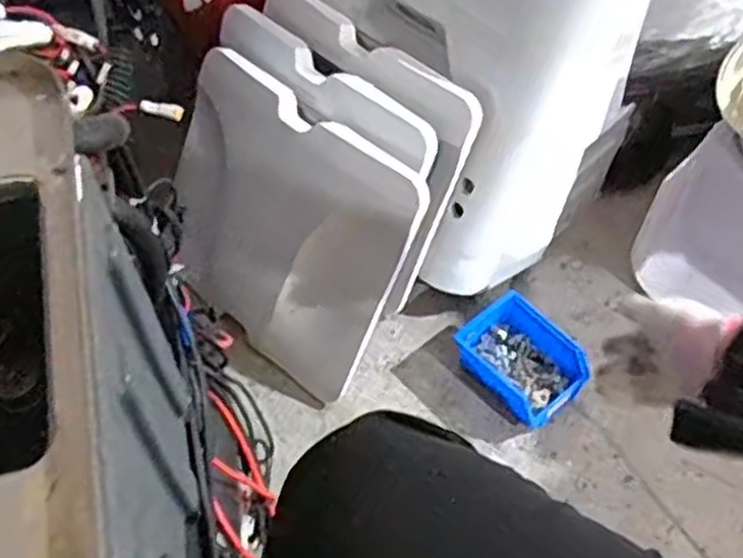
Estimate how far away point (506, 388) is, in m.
0.93
